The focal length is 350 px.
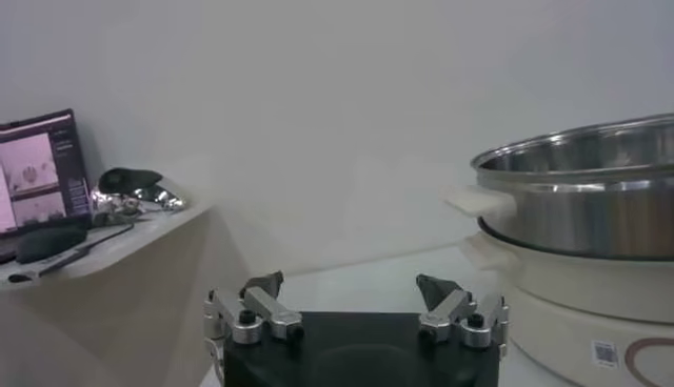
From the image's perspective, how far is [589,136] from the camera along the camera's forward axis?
0.464m

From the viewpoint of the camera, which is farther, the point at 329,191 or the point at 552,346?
the point at 329,191

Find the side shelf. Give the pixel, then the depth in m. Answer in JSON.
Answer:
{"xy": [117, 241], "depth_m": 0.501}

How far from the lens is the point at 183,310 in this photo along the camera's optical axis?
815 millimetres

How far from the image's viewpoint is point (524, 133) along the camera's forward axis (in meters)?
0.671

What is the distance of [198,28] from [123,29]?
0.504ft

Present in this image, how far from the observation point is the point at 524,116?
664mm

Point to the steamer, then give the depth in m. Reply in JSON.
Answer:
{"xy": [590, 199], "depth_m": 0.265}

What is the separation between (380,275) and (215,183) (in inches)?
15.52

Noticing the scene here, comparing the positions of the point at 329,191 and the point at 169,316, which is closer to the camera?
the point at 329,191

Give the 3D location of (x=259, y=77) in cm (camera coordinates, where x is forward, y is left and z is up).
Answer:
(68.6, 15.7, 23.4)

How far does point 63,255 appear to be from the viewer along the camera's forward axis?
47.1 cm

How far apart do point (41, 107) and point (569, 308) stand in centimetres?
97.2

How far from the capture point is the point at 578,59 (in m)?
0.634

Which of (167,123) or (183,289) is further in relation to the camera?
(183,289)

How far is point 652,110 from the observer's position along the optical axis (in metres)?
0.641

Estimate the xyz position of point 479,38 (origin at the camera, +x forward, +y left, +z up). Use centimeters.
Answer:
(64.2, -26.4, 29.3)

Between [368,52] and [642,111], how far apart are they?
1.733 ft

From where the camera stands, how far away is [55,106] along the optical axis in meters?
0.719
